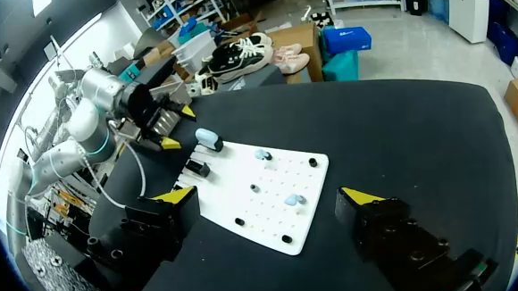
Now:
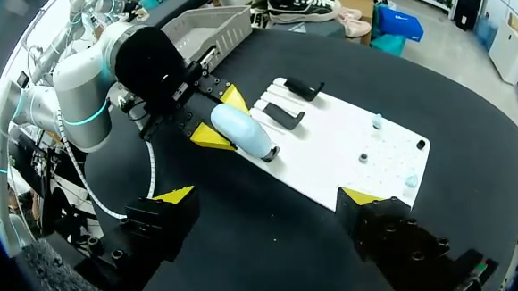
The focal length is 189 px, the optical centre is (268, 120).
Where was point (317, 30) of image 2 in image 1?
[252, 81]
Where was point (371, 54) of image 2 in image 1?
[277, 91]
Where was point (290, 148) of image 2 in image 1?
[207, 190]
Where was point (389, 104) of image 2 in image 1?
[287, 134]
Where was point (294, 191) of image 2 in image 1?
[211, 222]
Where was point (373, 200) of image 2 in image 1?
on the gripper
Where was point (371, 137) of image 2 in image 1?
[264, 169]
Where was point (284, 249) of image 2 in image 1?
[209, 266]
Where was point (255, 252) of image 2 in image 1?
[192, 270]
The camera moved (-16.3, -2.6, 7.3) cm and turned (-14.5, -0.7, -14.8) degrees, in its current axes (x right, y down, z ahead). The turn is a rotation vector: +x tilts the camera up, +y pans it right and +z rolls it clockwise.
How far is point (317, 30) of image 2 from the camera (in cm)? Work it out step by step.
Same point in image 1: (252, 81)
Lens distortion: too large to triangulate
Depth ≈ 63.6 cm
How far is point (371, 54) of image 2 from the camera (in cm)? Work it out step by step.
Same point in image 1: (277, 91)
Lens distortion: too large to triangulate
Depth ≈ 34.5 cm
